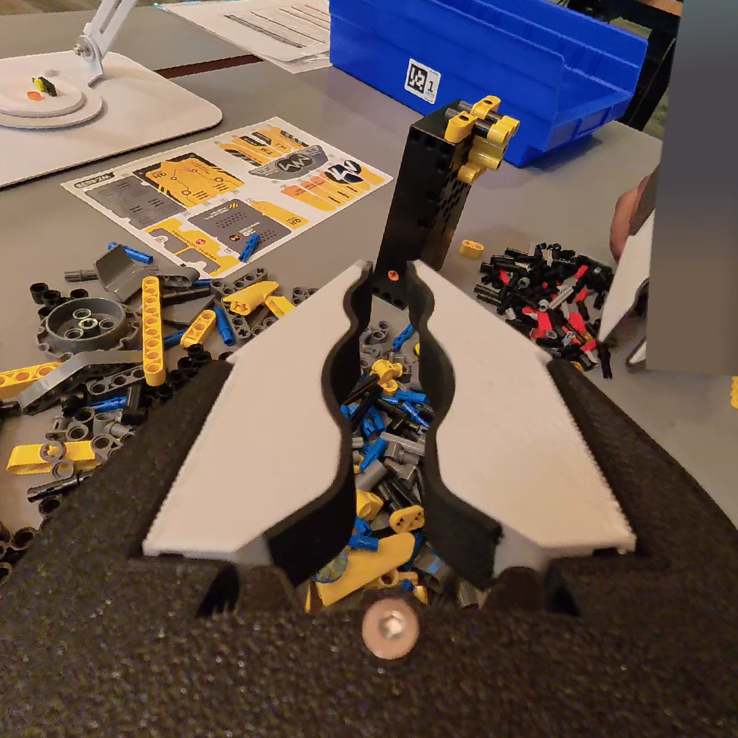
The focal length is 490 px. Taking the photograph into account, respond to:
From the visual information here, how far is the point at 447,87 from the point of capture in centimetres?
44.1

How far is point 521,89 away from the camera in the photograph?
0.392m

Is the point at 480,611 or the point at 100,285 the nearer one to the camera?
the point at 480,611

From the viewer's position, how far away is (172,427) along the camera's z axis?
84 millimetres

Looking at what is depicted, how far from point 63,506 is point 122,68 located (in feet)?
1.560

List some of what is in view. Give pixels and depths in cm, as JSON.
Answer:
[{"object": "tall black studded block", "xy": [433, 197], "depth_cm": 23.3}, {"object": "blue ridged plastic bin", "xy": [480, 48], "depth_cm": 39.5}]

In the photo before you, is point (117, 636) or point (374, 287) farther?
point (374, 287)

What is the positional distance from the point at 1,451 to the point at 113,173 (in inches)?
8.12

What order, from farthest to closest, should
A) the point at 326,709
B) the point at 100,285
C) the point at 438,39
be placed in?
1. the point at 438,39
2. the point at 100,285
3. the point at 326,709

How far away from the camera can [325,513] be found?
7.2 centimetres

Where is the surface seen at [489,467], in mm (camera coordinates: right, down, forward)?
(19, 14, 76)

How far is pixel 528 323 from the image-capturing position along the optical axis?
294 millimetres

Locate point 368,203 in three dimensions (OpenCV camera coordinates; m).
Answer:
(0.000, -0.127, 0.356)

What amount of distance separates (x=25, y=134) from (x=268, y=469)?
0.372 metres

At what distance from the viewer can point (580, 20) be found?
496 mm

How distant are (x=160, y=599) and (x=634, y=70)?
63.5 cm

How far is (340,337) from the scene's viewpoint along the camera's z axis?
0.102 m

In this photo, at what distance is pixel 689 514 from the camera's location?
6.8cm
